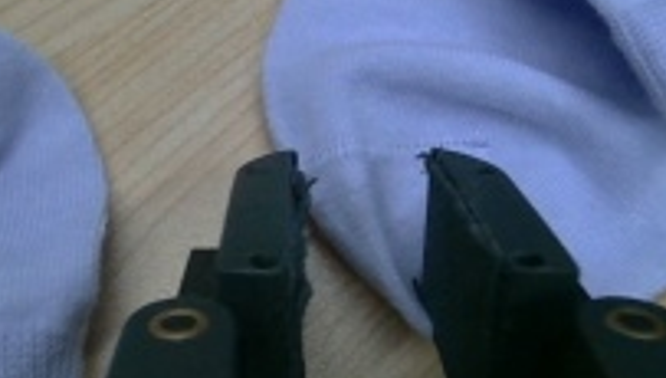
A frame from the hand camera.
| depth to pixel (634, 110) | 4.8 inches. |
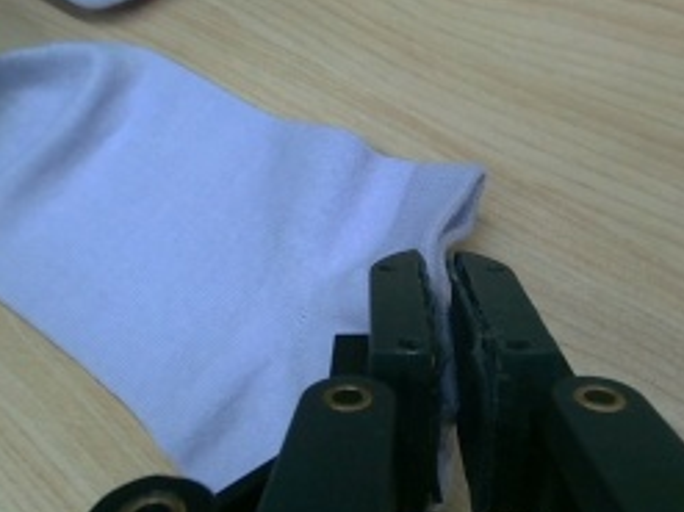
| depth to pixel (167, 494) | 2.3 inches. |
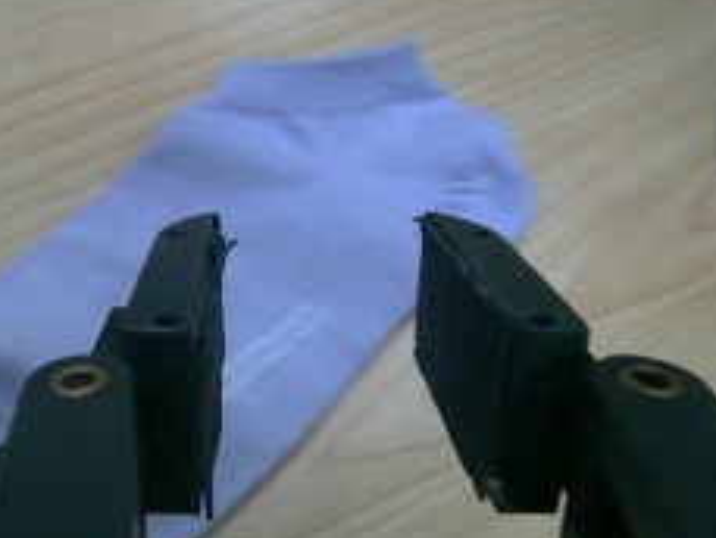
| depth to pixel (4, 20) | 7.7 inches. |
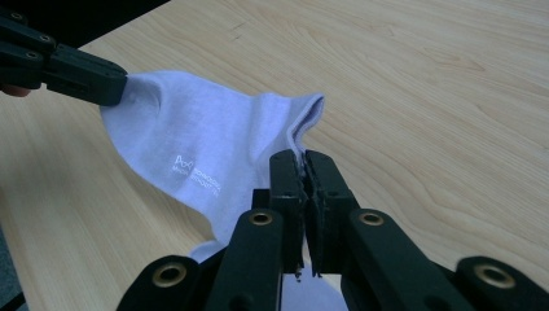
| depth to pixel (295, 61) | 12.2 inches. |
